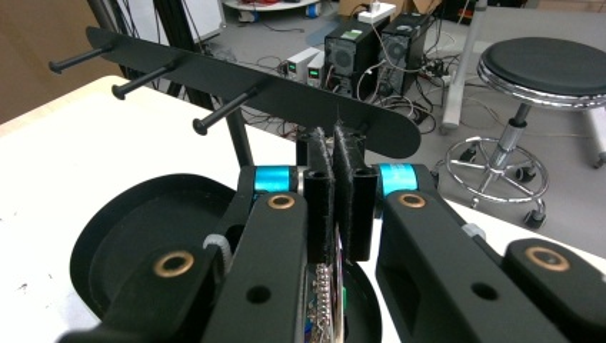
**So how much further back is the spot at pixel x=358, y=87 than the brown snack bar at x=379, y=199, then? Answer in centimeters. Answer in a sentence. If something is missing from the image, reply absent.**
absent

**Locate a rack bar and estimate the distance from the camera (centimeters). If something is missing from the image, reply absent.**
x=286, y=92, 16.1 cm

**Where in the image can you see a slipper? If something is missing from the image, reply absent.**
absent

